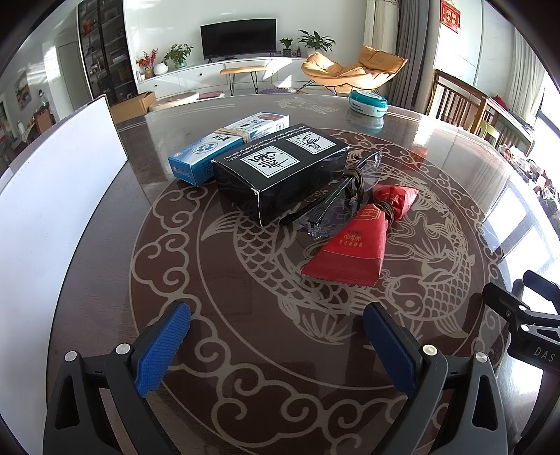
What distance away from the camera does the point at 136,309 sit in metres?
0.114

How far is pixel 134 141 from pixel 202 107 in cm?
14.2

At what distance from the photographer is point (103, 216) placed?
6.54 inches

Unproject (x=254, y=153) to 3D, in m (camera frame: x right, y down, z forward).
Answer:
(-0.015, -0.066, 0.150)

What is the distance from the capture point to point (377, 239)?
0.363 ft

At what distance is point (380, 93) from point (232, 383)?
2959 mm

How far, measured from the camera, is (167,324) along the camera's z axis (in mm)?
85

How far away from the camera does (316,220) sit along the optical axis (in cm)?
12.3

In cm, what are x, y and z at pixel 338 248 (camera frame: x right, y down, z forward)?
(3.5, 0.3, 11.5)

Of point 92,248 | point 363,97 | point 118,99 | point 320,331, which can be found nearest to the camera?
point 320,331

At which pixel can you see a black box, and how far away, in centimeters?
(280,168), 14.0 centimeters

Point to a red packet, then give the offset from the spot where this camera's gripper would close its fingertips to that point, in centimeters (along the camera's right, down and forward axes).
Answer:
[354,245], offset (4.4, -3.3, -1.8)

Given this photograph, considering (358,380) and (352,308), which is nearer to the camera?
(358,380)

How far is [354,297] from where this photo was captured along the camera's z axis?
0.398 feet

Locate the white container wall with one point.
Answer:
[53,193]

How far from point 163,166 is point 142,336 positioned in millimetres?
197

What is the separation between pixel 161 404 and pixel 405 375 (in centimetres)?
12.0

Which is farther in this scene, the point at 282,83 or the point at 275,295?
the point at 282,83

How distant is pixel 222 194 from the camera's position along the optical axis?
0.175 m

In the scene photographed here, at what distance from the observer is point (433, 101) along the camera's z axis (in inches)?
55.00
